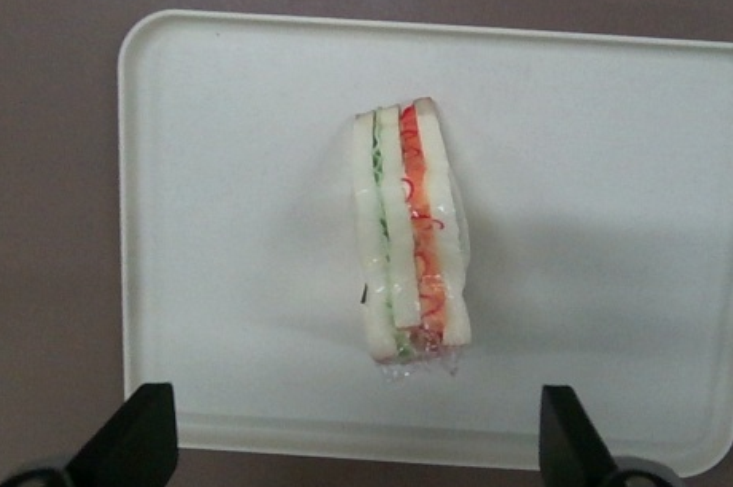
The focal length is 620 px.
Figure out if the end effector must move up or down in its own image frame to point at the tray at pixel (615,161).
A) down
B) up
-> B
What's the camera depth reading for the tray?
A) 35.8 cm
B) 125.0 cm
C) 66.9 cm
D) 233.6 cm
-> A
Sideways distance, fingertips to the tray?
A) left: 13.3 cm
B) right: 13.3 cm
-> B
